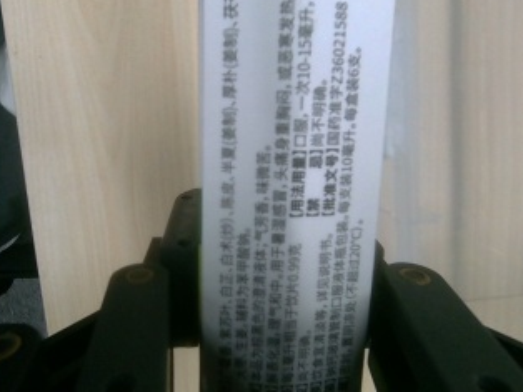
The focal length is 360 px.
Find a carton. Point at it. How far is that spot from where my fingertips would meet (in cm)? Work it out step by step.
Where the fingertips would meet: pixel (249, 219), depth ≈ 11.2 cm
Carton: pixel (297, 142), depth ≈ 6.1 cm
Ahead = object depth − fingertip depth = 6.1 − 11.2 = -5.1 cm
Right of the fingertips ≈ 0.4 cm
Down from the fingertips ≈ -1.7 cm
Straight-line distance = √(ahead² + right² + down²) = √((-5.1)² + 0.4² + (-1.7)²) = 5.4 cm
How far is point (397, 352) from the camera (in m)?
0.064
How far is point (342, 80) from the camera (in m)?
0.060
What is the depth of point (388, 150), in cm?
25.8
